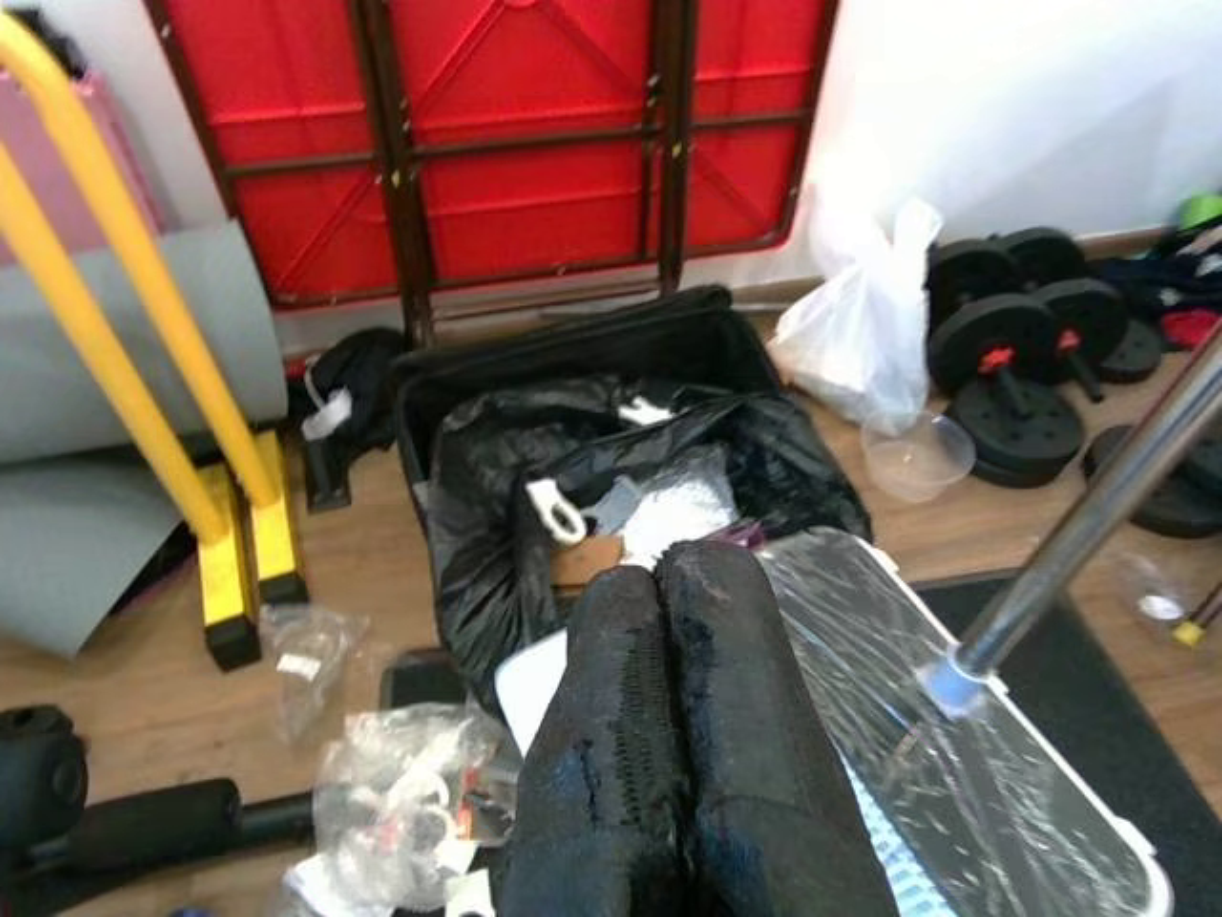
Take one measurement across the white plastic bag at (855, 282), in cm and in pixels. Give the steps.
Real span ≈ 32.4 cm
Opposite edges: (845, 415), (861, 211)
Apparent span = √((861 - 845)² + (415 - 211)²) = 205 px
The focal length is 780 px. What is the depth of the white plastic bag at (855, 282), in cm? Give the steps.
Distance from the camera = focal length · real span / apparent span = 780 · 32.4 / 205 = 123.3 cm
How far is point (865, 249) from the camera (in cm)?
122.2
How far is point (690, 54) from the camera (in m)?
0.979
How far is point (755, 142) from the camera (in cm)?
115.3
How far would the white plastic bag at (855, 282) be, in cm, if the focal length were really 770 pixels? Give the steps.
Distance from the camera = focal length · real span / apparent span = 770 · 32.4 / 205 = 121.7 cm
